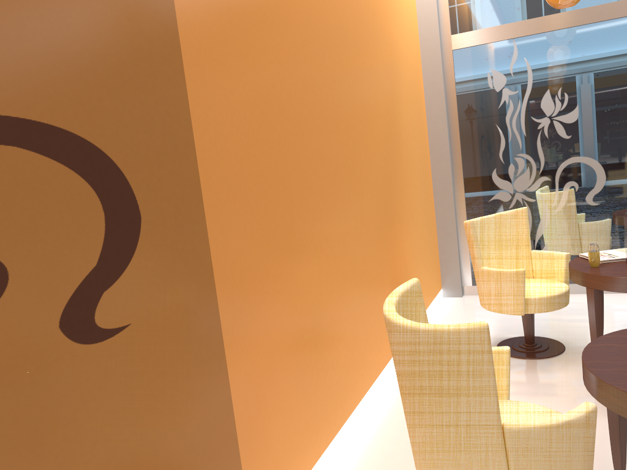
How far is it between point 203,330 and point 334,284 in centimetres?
123

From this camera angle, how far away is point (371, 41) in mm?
3906

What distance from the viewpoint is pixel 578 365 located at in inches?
144

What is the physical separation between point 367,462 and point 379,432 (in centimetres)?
31

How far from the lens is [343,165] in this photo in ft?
10.6

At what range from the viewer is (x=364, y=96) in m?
3.69

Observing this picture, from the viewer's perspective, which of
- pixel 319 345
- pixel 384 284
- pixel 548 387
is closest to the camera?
pixel 319 345

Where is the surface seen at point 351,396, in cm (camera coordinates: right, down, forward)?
(22, 93, 313)

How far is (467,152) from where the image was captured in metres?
5.48

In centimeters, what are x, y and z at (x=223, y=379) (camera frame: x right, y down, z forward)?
(-33, 53, 197)

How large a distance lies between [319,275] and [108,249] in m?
1.46

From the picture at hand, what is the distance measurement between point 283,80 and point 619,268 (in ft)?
7.82

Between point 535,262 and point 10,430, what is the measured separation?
3871mm

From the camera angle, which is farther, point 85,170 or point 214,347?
point 214,347

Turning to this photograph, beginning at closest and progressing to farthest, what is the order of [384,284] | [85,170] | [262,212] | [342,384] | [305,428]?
1. [85,170]
2. [262,212]
3. [305,428]
4. [342,384]
5. [384,284]

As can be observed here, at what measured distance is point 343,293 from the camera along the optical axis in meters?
3.11

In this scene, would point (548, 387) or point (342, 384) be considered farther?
point (548, 387)

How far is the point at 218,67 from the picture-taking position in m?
2.07

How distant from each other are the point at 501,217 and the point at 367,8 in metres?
1.89

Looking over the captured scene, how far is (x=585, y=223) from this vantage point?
5.16 meters

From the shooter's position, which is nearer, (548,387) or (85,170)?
(85,170)

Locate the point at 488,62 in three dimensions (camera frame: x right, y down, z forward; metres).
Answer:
(1.70, -1.67, 5.27)

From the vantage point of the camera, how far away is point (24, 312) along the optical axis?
1258mm
